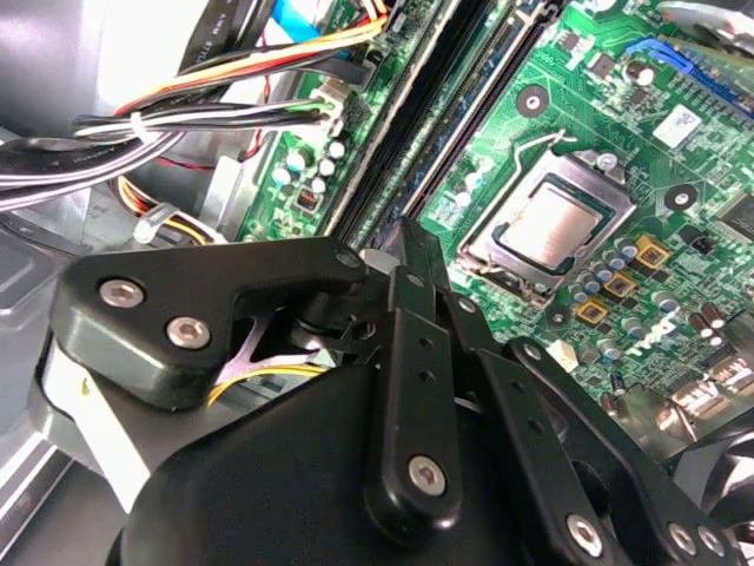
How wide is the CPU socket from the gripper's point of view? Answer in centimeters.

6.6

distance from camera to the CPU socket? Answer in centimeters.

19.9

